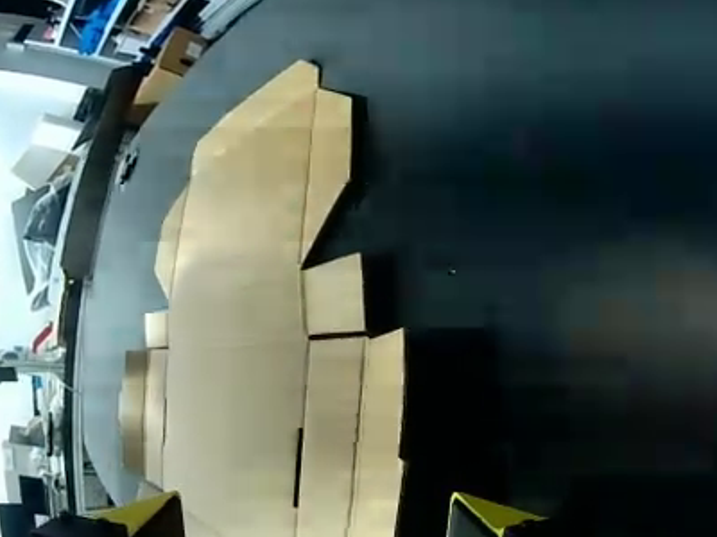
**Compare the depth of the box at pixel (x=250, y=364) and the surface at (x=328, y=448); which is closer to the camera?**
When the box at pixel (x=250, y=364) and the surface at (x=328, y=448) are compared by distance to the camera, the closer is the surface at (x=328, y=448).

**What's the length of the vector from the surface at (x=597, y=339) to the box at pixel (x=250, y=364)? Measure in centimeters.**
In the real scene, the surface at (x=597, y=339) and the box at pixel (x=250, y=364) are separated by 19.4 cm, point to point.

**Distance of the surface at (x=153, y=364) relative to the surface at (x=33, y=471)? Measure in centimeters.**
The estimated distance from the surface at (x=153, y=364) to the surface at (x=33, y=471) is 314.7 cm.

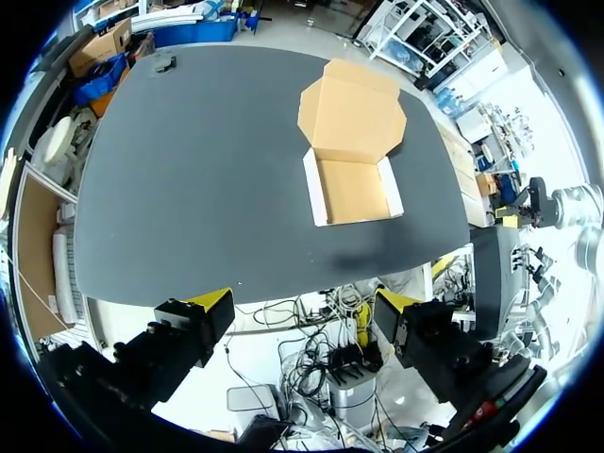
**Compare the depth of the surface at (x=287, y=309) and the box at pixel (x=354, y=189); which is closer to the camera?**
When the surface at (x=287, y=309) and the box at pixel (x=354, y=189) are compared by distance to the camera, the closer is the box at pixel (x=354, y=189).

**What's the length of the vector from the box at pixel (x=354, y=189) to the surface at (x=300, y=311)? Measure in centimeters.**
In the real scene, the box at pixel (x=354, y=189) and the surface at (x=300, y=311) are separated by 87.1 cm, point to point.

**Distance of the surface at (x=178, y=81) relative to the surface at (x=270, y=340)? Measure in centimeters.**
The estimated distance from the surface at (x=178, y=81) to the surface at (x=270, y=340) is 110.2 cm.

